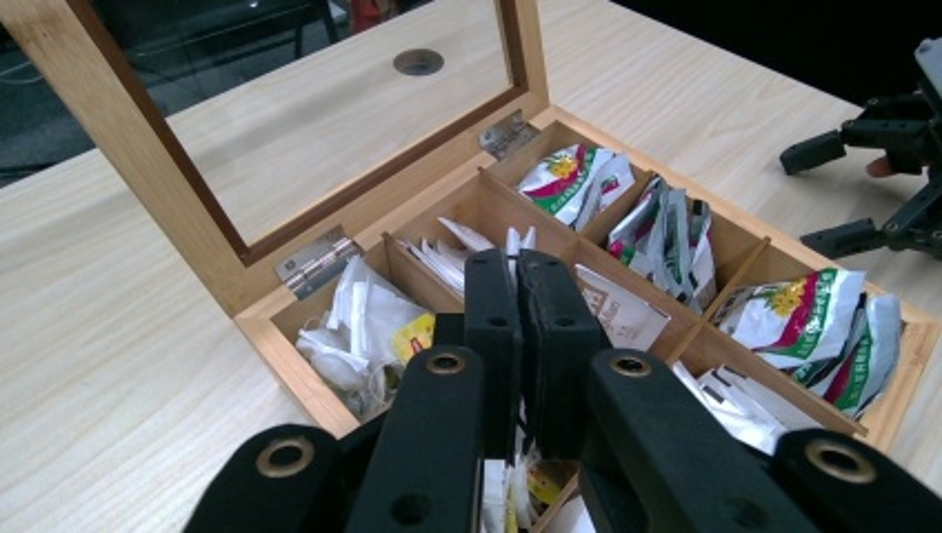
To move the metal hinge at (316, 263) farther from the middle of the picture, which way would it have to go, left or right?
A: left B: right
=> A
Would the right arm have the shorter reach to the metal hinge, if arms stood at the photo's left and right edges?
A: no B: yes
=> A
